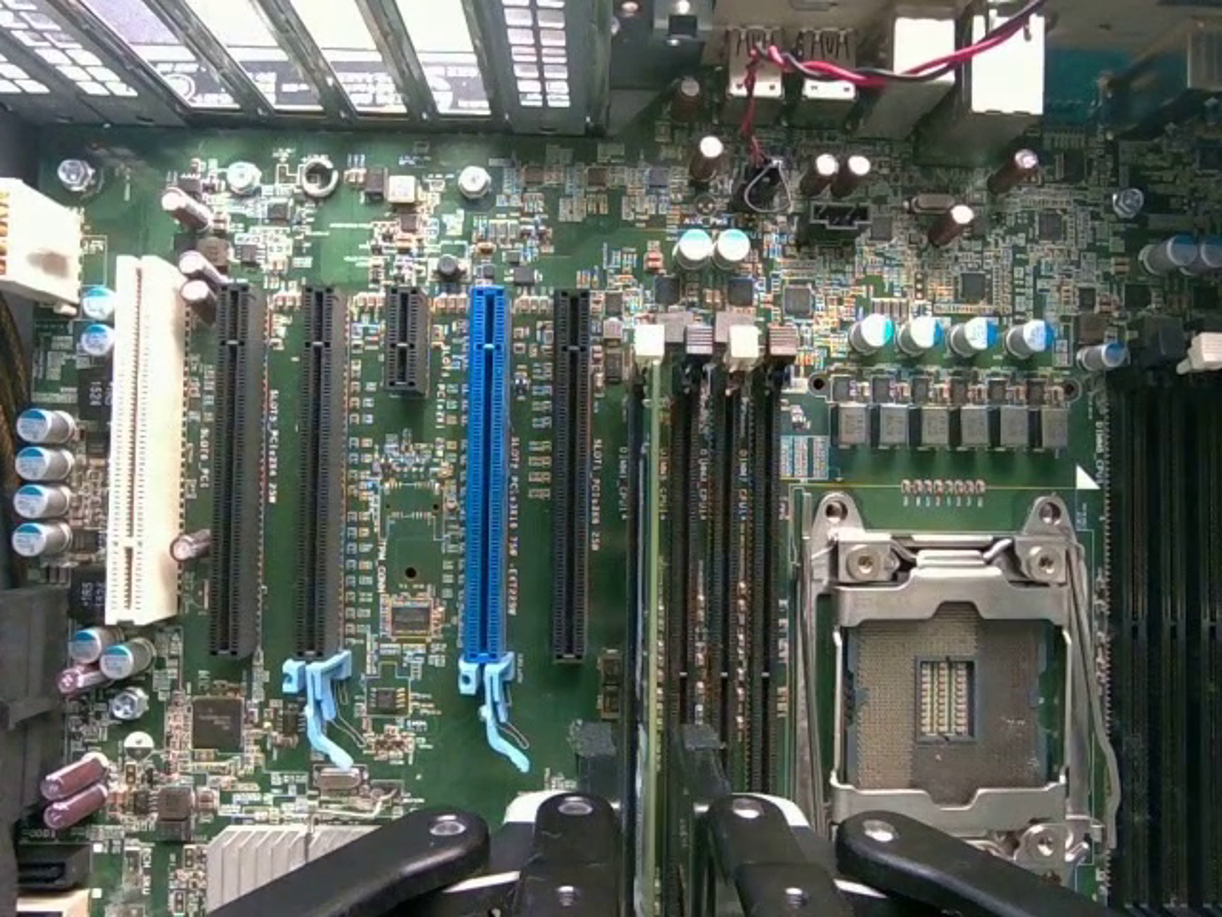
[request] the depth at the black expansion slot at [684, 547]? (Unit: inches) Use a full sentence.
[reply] The image puts the black expansion slot at [684, 547] at a depth of 7.6 inches.
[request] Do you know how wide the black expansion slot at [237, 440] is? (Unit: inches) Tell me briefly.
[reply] The black expansion slot at [237, 440] measures 0.4 inches across.
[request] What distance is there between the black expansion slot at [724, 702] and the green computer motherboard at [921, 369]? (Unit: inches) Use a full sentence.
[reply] The real-world distance between the black expansion slot at [724, 702] and the green computer motherboard at [921, 369] is approximately 4.0 inches.
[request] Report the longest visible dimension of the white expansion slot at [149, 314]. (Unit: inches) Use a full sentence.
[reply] The longest visible dimension of the white expansion slot at [149, 314] is 3.4 inches.
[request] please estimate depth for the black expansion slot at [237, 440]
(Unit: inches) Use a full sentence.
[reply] The depth of the black expansion slot at [237, 440] is 7.2 inches.
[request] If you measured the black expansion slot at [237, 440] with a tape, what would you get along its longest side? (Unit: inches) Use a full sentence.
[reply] End to end, the black expansion slot at [237, 440] spans about 3.5 inches.
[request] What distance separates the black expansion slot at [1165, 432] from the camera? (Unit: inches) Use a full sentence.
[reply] From where the picture was taken, the black expansion slot at [1165, 432] is about 7.7 inches away.
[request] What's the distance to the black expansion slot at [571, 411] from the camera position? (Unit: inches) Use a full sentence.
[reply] The black expansion slot at [571, 411] lies at roughly 7.4 inches from the camera.
